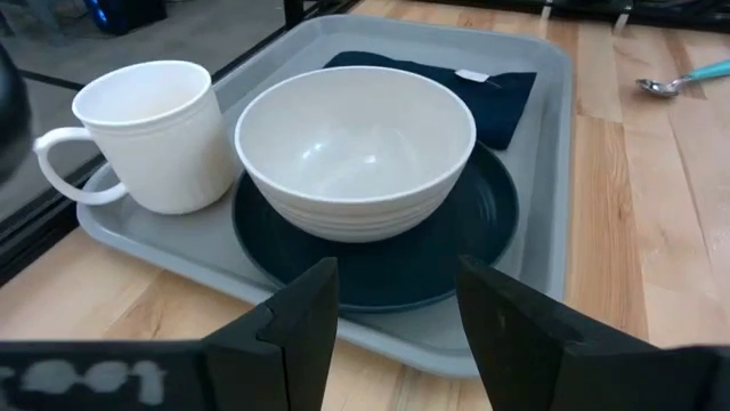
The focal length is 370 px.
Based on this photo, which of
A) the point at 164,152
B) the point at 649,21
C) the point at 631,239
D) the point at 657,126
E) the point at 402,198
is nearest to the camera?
the point at 402,198

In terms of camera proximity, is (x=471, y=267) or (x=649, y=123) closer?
(x=471, y=267)

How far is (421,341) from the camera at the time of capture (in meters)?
0.213

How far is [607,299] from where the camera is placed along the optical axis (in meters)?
0.234

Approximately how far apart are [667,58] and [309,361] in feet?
1.992

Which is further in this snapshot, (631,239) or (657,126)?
(657,126)

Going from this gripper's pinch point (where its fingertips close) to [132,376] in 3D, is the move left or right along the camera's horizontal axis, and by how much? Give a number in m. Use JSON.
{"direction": "left", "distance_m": 0.033}

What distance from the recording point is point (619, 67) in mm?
456

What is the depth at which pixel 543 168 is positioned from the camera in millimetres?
309

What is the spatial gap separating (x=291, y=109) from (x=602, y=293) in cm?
24.7

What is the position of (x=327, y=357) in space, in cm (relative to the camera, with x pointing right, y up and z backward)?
(-1.0, -3.6, -9.0)

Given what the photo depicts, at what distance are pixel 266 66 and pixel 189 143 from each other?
0.773 feet

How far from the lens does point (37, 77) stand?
7.573ft

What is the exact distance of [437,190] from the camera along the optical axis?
19.9 centimetres

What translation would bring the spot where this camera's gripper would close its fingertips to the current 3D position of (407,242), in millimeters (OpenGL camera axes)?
(18, -4, -147)

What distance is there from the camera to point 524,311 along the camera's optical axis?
71 millimetres

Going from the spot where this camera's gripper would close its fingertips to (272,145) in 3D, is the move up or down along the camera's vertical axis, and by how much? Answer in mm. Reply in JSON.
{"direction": "up", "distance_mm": 64}

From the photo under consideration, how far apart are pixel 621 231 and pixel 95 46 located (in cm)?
339.6

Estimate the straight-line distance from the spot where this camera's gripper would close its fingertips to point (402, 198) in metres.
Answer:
0.082

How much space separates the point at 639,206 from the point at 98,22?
352.0cm

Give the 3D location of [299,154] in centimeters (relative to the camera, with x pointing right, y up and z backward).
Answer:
(-5.1, 4.1, -28.0)

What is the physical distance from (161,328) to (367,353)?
4.97 inches

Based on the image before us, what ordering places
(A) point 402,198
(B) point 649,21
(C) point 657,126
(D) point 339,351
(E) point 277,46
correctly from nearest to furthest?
(A) point 402,198 < (D) point 339,351 < (C) point 657,126 < (E) point 277,46 < (B) point 649,21

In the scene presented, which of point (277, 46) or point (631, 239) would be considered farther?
point (277, 46)

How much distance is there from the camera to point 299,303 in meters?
0.075

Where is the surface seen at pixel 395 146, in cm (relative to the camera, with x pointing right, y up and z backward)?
(2.2, 4.9, -28.8)

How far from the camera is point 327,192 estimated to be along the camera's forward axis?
0.281 meters
